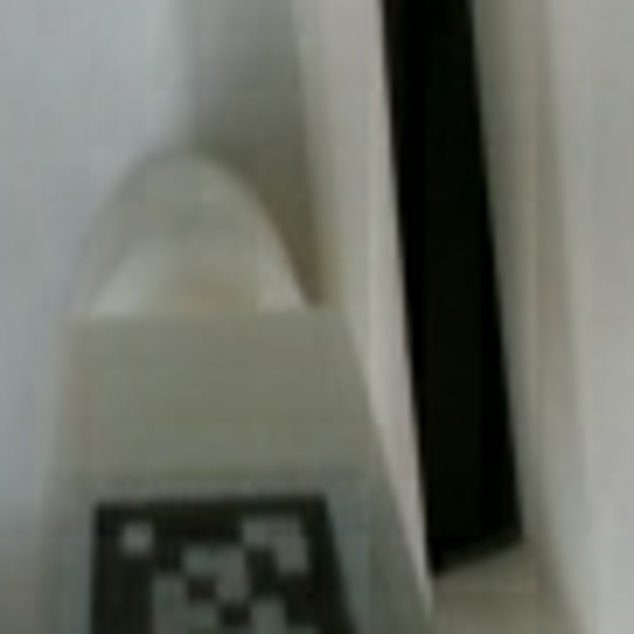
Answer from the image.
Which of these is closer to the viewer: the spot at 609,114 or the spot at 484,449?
spot at 609,114
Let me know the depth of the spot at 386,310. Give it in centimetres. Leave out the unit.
14.1
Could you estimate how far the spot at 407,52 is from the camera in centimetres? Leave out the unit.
14.9
